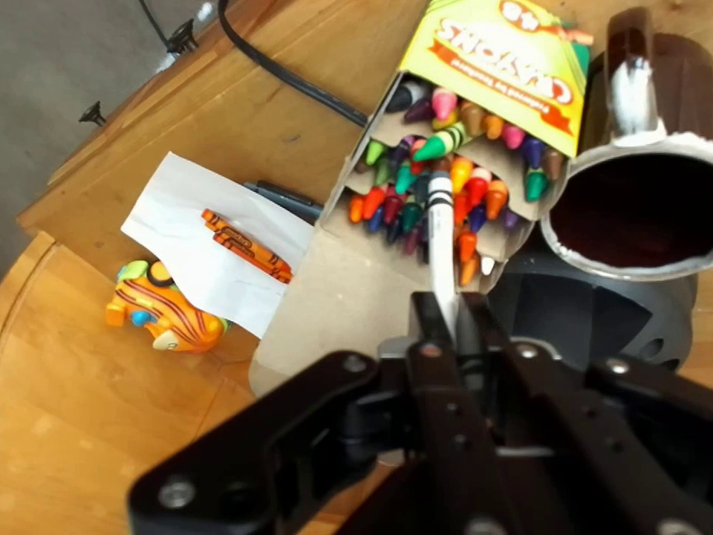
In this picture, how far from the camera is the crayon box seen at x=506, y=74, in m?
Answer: About 0.213 meters
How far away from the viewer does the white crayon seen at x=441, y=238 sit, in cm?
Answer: About 18.5 centimeters
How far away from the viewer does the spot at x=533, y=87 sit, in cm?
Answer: About 21.6 centimeters
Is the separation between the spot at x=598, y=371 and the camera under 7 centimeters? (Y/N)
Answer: N
